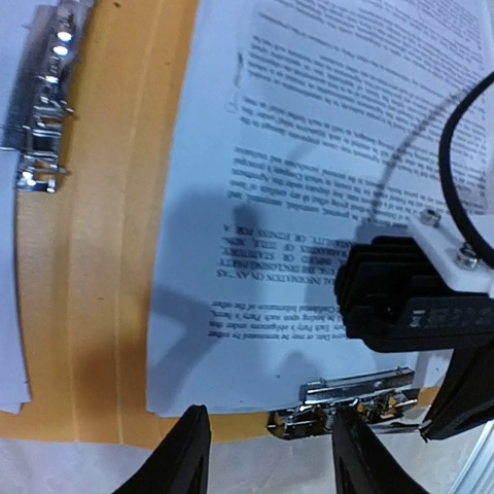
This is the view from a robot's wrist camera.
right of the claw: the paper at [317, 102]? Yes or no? Yes.
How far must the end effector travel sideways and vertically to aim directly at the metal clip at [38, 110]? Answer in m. Just 0.093 m to the left and 0.087 m up.
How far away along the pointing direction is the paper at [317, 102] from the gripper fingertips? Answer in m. That'd be 0.103 m.
